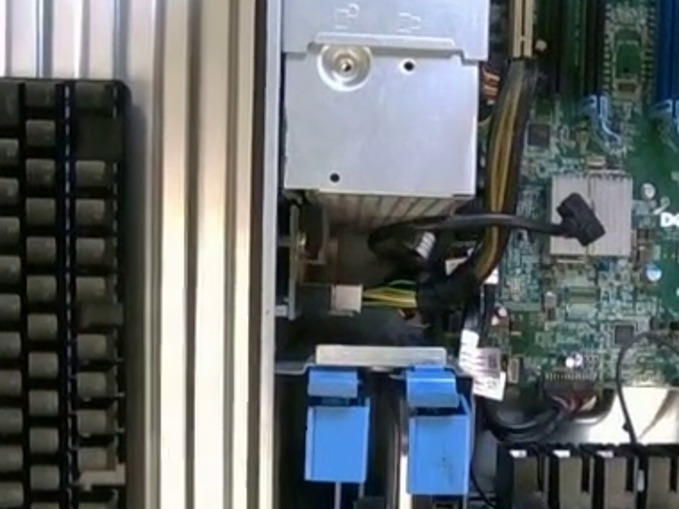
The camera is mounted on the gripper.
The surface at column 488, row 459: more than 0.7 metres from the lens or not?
No.
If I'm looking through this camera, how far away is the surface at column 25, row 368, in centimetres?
36.7 centimetres.
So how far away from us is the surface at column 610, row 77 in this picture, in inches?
15.0 inches.
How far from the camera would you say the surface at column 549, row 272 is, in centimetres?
37.7 centimetres.
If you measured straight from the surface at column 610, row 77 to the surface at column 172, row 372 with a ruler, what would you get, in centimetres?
28.8 centimetres.
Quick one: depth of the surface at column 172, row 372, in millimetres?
390 millimetres.
